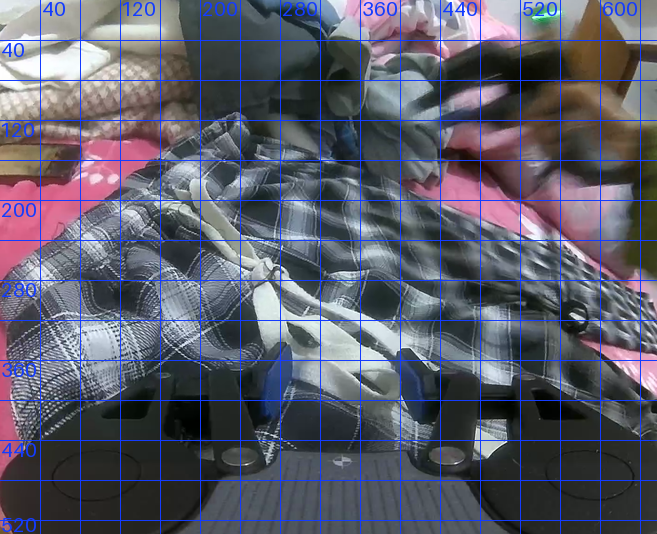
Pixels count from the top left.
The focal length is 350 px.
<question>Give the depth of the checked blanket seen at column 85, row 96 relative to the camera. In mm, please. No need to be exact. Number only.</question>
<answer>235</answer>
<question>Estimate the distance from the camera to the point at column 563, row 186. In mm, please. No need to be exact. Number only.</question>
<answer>614</answer>
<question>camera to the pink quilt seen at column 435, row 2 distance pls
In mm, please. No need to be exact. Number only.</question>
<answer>579</answer>
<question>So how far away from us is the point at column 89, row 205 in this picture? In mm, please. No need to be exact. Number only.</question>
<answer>184</answer>
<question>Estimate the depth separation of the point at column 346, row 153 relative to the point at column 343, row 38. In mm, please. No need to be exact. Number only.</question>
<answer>134</answer>
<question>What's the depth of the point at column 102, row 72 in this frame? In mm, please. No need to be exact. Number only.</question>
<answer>243</answer>
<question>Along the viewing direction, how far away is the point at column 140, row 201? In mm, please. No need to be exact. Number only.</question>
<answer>171</answer>
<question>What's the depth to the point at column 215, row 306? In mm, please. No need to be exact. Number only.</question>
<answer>140</answer>
